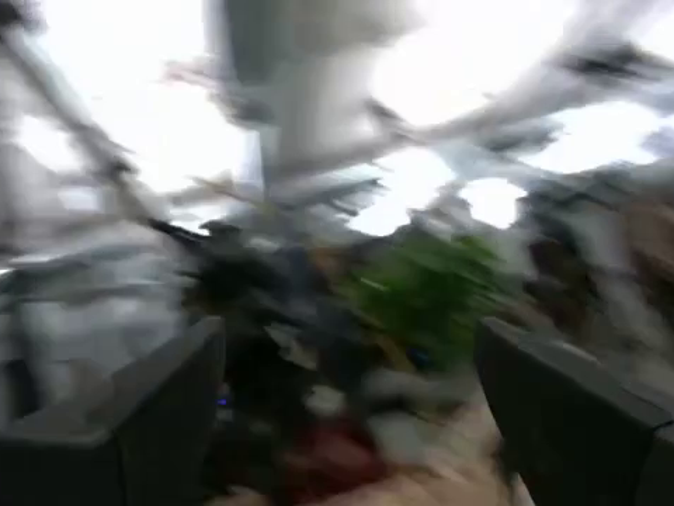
<question>Can you tell me whether point x=594, y=377 or point x=466, y=256 is closer to the camera?
[a] point x=466, y=256
[b] point x=594, y=377</question>
<answer>b</answer>
<question>Length of the straight line joining point x=200, y=391 and point x=576, y=482? No need to be exact.</question>
<answer>7 centimetres</answer>
<question>Looking at this photo, what's the depth of point x=650, y=478?
[a] 6 centimetres
[b] 9 centimetres</question>
<answer>a</answer>
<question>What depth would a depth sensor at the camera report for point x=187, y=374?
[a] 36 centimetres
[b] 8 centimetres
[c] 13 centimetres
[d] 22 centimetres</question>
<answer>b</answer>
<question>Judging from the image, how far is point x=650, y=478 from point x=437, y=249?
[a] 60 centimetres
[b] 289 centimetres
[c] 132 centimetres
[d] 28 centimetres</question>
<answer>a</answer>
<question>How far into the scene is point x=576, y=482, counting from the camera?
[a] 7 centimetres
[b] 15 centimetres</question>
<answer>a</answer>
